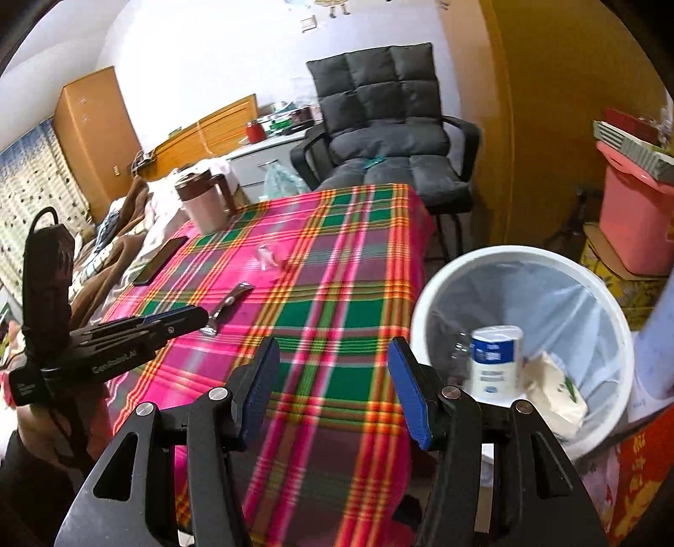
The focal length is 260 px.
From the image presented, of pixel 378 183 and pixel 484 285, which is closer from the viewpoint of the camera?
pixel 484 285

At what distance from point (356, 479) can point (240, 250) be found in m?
0.38

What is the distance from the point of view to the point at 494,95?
352mm

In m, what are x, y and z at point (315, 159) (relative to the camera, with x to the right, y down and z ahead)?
(-0.054, -0.430, 0.868)

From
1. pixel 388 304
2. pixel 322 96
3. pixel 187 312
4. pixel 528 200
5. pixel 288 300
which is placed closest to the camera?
pixel 187 312

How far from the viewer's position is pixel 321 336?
0.800ft

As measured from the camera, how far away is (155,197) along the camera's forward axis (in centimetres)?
126.2

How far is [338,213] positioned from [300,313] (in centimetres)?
21.9

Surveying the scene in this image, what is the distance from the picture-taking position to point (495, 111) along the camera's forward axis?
0.38 metres

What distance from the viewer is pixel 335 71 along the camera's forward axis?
638mm

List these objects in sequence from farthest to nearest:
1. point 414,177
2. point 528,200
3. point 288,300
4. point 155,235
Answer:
1. point 155,235
2. point 414,177
3. point 528,200
4. point 288,300

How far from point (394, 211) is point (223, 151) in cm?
142.8

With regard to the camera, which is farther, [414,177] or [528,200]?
[414,177]

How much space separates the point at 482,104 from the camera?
473 millimetres

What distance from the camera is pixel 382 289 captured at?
267mm

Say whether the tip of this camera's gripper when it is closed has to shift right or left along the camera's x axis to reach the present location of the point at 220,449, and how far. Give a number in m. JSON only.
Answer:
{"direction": "left", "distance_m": 0.030}

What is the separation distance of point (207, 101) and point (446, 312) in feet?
5.94

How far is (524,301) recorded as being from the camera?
258 mm

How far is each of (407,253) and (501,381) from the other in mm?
186

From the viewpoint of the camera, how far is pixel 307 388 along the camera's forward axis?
0.20 metres

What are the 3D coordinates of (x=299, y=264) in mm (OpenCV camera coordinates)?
(-42, -20, 345)

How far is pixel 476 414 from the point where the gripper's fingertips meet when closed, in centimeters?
8.0

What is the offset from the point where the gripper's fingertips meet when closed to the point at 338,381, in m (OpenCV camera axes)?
(0.005, 0.048, 0.073)

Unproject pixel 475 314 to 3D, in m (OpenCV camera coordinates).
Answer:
(0.179, 0.045, 0.283)

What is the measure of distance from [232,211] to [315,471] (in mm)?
487

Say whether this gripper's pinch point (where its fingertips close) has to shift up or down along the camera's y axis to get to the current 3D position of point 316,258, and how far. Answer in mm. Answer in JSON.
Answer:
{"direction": "up", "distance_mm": 63}

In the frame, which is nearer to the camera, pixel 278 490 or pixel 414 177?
pixel 278 490
